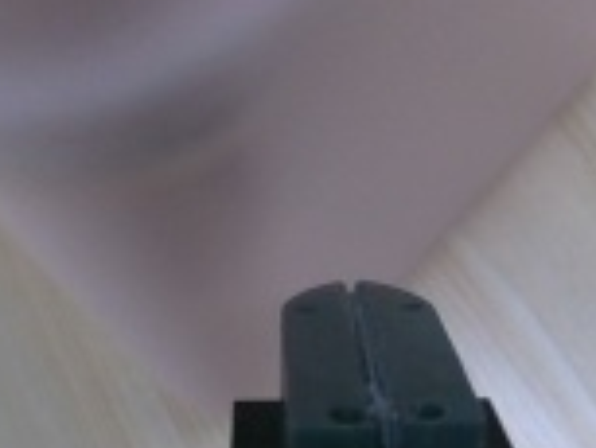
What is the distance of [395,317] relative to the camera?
10.0 centimetres

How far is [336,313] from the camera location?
4.05 inches

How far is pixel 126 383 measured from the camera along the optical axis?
0.632 ft

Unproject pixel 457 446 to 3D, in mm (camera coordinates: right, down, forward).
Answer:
(15, 21, 78)

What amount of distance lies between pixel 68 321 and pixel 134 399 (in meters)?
0.026

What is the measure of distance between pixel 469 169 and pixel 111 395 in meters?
0.095

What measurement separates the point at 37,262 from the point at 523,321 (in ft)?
0.383

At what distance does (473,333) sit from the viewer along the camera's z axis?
192mm

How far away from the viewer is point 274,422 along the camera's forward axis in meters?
0.087

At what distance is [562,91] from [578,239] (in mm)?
35

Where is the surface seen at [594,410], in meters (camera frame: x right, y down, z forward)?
(0.064, 0.041, 0.182)

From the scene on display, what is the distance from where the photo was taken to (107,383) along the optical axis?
19.3 cm

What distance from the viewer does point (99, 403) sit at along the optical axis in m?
0.191

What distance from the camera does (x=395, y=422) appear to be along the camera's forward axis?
78 mm

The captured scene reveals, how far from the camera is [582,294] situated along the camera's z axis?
193 millimetres

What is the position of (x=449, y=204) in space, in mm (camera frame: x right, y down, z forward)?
(34, -4, 191)
